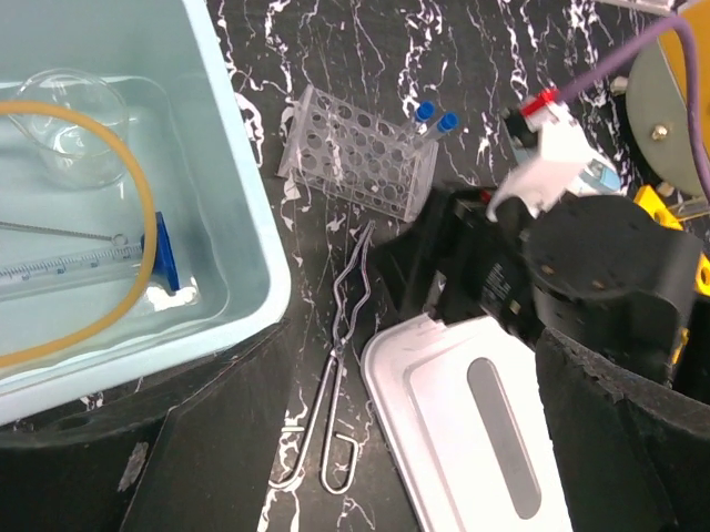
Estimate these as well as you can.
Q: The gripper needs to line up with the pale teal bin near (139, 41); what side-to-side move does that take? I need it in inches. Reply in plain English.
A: It comes to 6.8 inches left.
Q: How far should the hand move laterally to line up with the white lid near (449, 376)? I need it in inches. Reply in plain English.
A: Around 1.2 inches right.
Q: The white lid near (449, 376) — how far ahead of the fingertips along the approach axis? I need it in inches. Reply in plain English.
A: 5.2 inches in the pointing direction.
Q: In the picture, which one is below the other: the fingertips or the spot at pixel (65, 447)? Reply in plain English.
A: The spot at pixel (65, 447) appears below the fingertips in the picture.
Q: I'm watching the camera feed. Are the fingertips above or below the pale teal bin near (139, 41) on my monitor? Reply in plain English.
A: In the picture, the fingertips are below the pale teal bin near (139, 41).
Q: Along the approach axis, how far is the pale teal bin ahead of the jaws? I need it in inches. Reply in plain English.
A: 8.6 inches from the fingertips.
